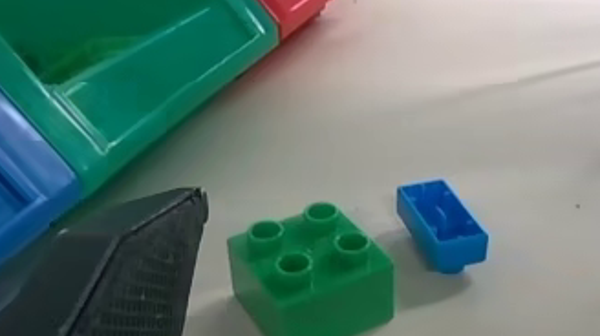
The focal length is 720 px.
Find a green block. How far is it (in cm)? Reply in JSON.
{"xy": [310, 274], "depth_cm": 17.0}
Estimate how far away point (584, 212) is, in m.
0.23
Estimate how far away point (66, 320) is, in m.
0.06
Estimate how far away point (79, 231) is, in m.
0.08
